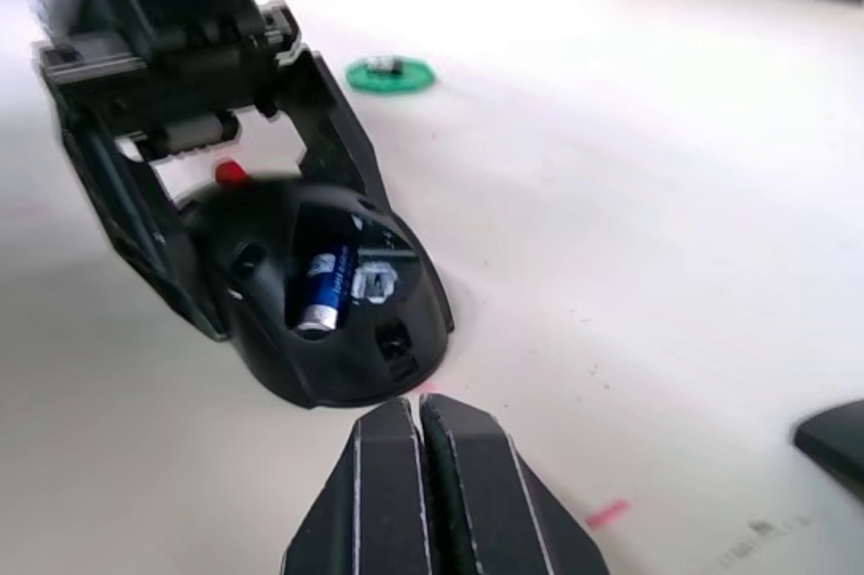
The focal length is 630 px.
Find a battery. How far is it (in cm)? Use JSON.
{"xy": [329, 274], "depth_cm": 16.7}
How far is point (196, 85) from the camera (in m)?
0.193
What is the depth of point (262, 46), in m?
0.192
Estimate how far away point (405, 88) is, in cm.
33.4
